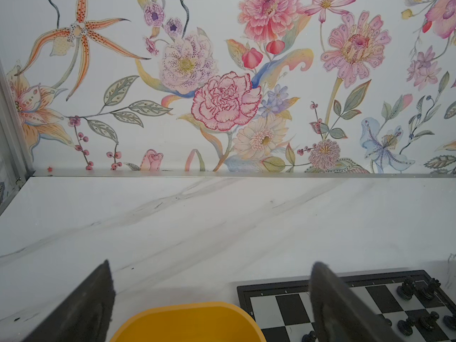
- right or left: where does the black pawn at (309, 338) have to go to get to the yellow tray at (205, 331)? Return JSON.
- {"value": "left"}
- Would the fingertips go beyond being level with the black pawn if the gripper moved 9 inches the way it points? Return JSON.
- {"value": true}
